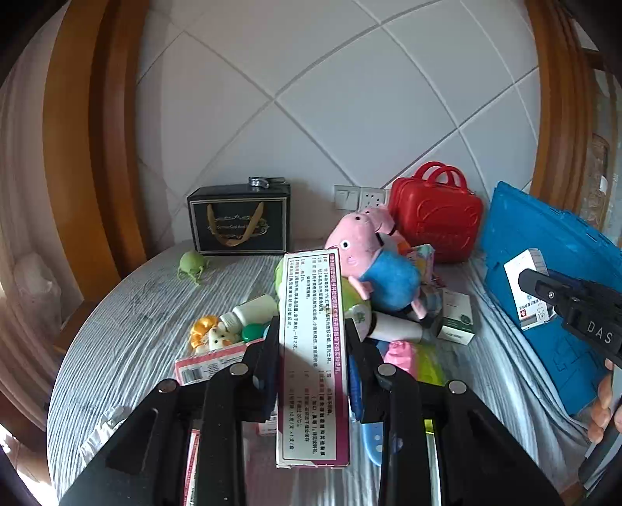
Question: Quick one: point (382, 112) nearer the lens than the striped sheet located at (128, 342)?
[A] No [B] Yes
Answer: A

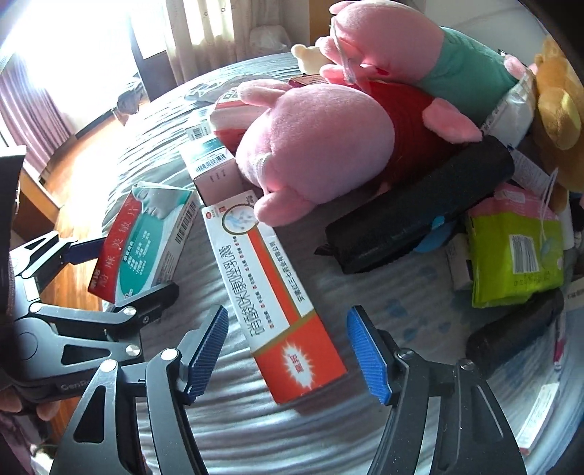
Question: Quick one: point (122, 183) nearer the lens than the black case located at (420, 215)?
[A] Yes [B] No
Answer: B

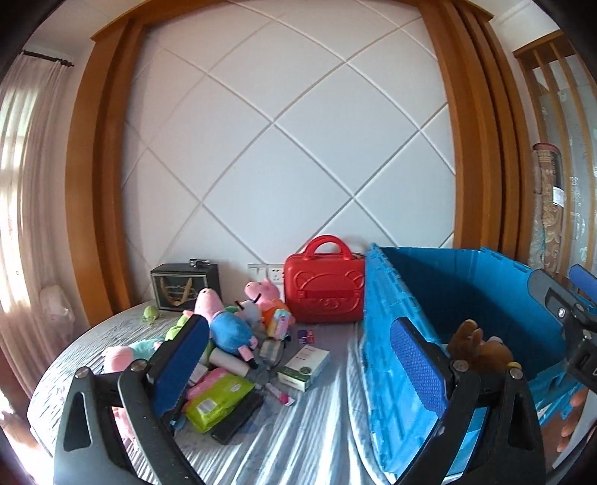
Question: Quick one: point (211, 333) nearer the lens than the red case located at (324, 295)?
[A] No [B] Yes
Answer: B

